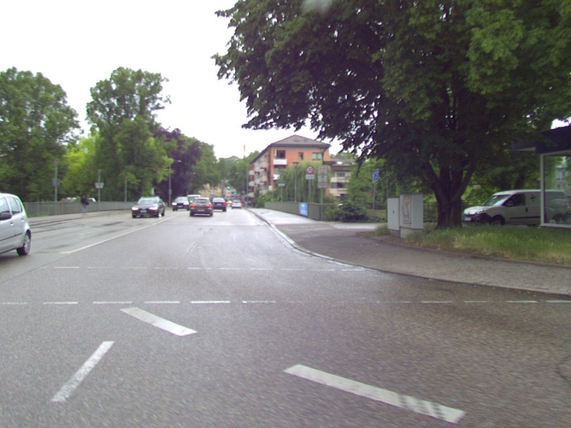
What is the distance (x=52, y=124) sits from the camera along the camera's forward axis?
6775cm

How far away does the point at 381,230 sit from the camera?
60.2 feet

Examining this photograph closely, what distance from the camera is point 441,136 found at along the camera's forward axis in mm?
15066

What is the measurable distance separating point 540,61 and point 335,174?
55.8ft

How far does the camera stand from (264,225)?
23916mm

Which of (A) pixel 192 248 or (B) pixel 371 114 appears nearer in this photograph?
(A) pixel 192 248

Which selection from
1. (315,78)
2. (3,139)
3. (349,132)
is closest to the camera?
(315,78)

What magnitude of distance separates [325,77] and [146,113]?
61006 mm

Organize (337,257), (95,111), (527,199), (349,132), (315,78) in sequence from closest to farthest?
(337,257) → (315,78) → (349,132) → (527,199) → (95,111)

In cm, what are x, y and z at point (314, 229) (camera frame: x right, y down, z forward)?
(115, 62, 2065)

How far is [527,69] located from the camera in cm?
1221

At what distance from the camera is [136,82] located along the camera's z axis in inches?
2923

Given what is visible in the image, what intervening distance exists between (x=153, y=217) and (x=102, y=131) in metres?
52.6

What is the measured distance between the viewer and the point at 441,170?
17.7 m

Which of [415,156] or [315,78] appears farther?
[315,78]

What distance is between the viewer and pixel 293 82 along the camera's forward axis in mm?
13893

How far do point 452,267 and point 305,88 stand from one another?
8.68 m

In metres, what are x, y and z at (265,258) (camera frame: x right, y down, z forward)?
(-0.47, 0.99, 11.38)

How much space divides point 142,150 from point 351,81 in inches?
2417

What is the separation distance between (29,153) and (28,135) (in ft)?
8.80

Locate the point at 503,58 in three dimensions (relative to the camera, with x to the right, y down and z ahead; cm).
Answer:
(470, -330, 1098)

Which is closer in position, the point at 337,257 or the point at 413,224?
the point at 337,257

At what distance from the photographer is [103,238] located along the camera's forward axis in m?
14.3
